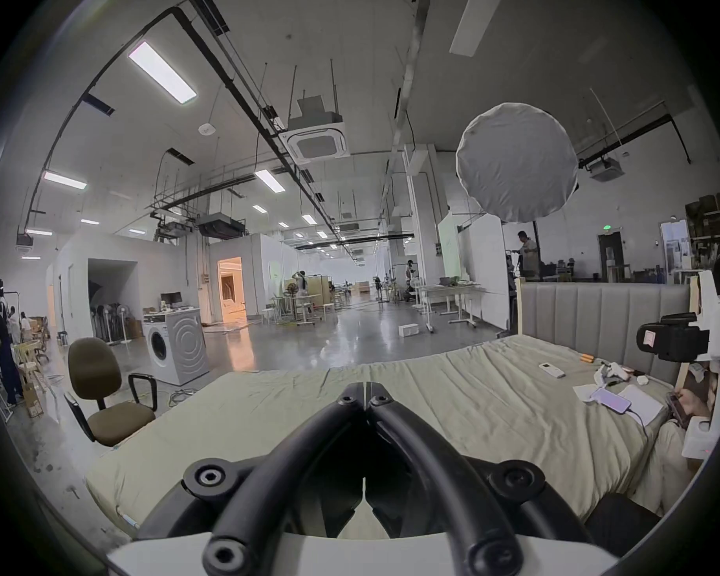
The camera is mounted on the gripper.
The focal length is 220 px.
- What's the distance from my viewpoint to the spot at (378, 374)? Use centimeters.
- I'd say 107.4 centimeters.
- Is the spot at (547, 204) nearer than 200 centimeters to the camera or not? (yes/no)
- yes
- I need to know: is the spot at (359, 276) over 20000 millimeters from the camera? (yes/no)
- no
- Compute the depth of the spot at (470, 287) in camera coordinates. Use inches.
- 137.7 inches from the camera.
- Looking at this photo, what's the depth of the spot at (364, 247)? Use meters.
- The depth is 8.189 meters.
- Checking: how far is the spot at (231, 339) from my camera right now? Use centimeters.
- The spot at (231, 339) sits about 460.7 centimeters away.
